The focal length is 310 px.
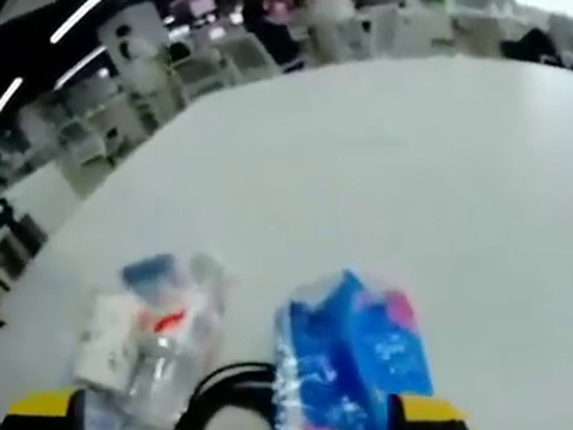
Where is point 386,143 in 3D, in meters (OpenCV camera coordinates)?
(0.154, -0.112, 0.446)

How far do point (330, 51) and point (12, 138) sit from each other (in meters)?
4.82

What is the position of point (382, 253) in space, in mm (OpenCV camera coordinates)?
(92, 34, 284)

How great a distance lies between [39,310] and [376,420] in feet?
1.68

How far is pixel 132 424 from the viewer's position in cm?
19.3

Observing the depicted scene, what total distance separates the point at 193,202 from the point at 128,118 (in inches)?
154.54

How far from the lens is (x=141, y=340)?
8.31 inches

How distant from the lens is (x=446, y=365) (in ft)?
0.60

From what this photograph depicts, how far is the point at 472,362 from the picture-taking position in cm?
17.7

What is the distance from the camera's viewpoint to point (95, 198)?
0.66m

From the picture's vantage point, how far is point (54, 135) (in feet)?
12.85

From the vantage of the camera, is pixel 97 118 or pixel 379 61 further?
pixel 97 118

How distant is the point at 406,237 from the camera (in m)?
0.29

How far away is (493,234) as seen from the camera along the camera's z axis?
0.856 ft

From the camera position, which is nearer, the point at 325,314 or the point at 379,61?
the point at 325,314

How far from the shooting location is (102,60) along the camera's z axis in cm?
404.7

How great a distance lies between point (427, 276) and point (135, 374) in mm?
266

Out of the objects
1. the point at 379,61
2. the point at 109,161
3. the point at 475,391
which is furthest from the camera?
the point at 109,161

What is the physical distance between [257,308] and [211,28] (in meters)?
3.77

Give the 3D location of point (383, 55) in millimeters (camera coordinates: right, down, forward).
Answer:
(646, -1011, 1701)

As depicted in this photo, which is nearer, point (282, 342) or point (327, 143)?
point (282, 342)

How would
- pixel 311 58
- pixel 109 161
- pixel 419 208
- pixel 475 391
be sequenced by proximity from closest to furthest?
pixel 475 391
pixel 419 208
pixel 311 58
pixel 109 161

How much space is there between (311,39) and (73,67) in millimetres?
4016
